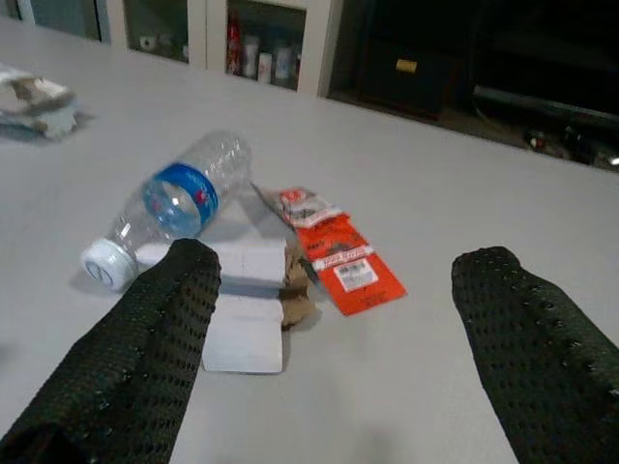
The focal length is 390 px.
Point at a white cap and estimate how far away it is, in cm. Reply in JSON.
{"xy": [106, 261], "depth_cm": 22.6}
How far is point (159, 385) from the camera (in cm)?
6.5
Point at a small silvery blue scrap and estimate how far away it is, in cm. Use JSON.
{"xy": [37, 103], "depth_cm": 39.9}
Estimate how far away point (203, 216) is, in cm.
28.0
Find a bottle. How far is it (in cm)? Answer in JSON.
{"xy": [172, 207], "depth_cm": 26.2}
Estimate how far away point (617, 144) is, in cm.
101.0
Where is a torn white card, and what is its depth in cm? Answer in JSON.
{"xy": [244, 335], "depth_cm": 21.8}
